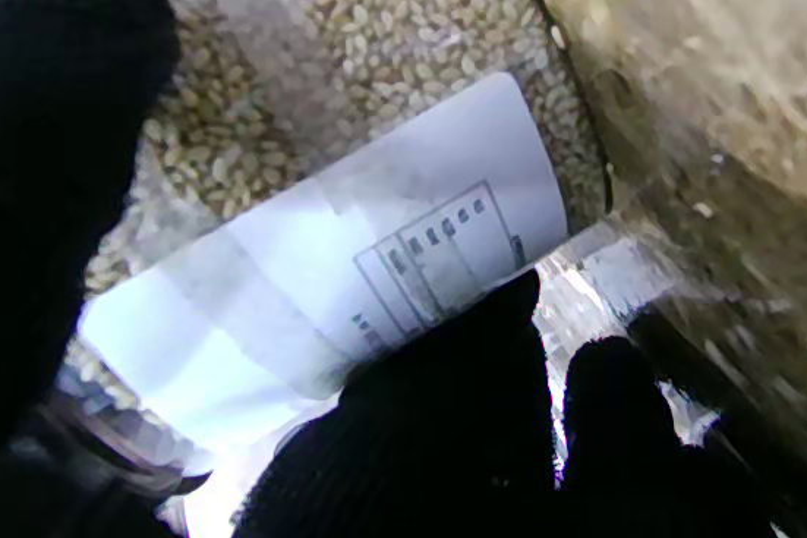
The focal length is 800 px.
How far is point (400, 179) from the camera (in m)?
0.104
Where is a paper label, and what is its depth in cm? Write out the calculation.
Pixel: (365, 244)
Edge pixels: (136, 386), (549, 155)
Span in pixels = √((549 − 136)² + (386 − 155)²) = 473 px
Actual span ≈ 6.1 cm
Distance = focal length × actual span ÷ span in pixels = 800 × 6.1 ÷ 473 = 10.3 cm
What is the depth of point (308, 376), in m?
0.109
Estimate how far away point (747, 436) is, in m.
0.125
